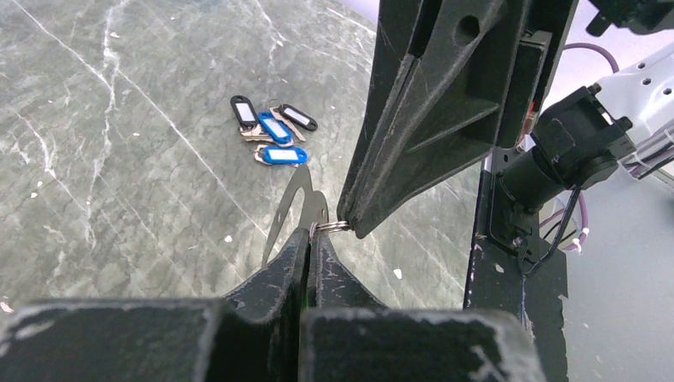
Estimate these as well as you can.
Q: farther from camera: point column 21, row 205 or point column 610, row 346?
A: point column 610, row 346
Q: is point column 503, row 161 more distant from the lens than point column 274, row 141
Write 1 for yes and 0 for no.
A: 1
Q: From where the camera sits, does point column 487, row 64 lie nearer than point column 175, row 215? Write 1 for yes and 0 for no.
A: 1
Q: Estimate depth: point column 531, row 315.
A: around 378 mm
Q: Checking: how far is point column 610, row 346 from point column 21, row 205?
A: around 562 mm
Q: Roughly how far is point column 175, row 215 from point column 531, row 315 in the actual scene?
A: around 357 mm
